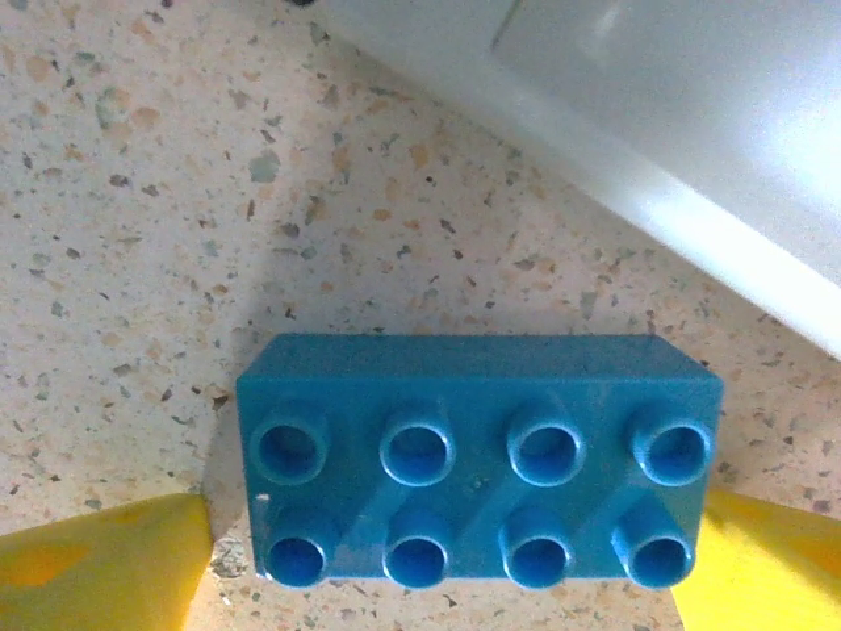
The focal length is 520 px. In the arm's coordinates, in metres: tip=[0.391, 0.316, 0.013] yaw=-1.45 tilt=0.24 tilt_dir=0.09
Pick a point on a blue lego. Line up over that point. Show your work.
Blue lego: pixel (480, 460)
Going straight down, the gripper lands at: (430, 511)
Error right in the picture ≈ 0.007 m
Error up in the picture ≈ 0.022 m
Picture right, in the arm's axes = (cos(yaw), sin(yaw)) = (cos(-1.45), sin(-1.45)) = (0.121, -0.993)
Picture up, in the arm's axes = (-sin(yaw), cos(yaw)) = (0.993, 0.121)
Move = error right × picture right + error up × picture up = 0.007 × (0.121, -0.993) + 0.022 × (0.993, 0.121) = (0.023, -0.004) m
New position = tip + move = (0.391, 0.316) + (0.023, -0.004) = (0.414, 0.312) m
Distance to move = √(0.023² + (-0.004)²) = 0.023 m
Lined up before the move (within 0.02 m)? 0.023 ≥ 0.02, so no
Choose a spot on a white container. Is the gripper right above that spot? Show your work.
White container: pixel (657, 145)
Going straight down, the gripper lands at: (430, 511)
Error right in the picture ≈ 0.035 m
Error up in the picture ≈ 0.063 m
Picture right, in the arm's axes = (cos(yaw), sin(yaw)) = (cos(-1.45), sin(-1.45)) = (0.121, -0.993)
Picture up, in the arm's axes = (-sin(yaw), cos(yaw)) = (0.993, 0.121)
Move = error right × picture right + error up × picture up = 0.035 × (0.121, -0.993) + 0.063 × (0.993, 0.121) = (0.067, -0.027) m
New position = tip + move = (0.391, 0.316) + (0.067, -0.027) = (0.458, 0.289) m
Distance to move = √(0.067² + (-0.027)²) = 0.072 m
Lined up (within 0.02 m)? 0.072 ≥ 0.02, so no
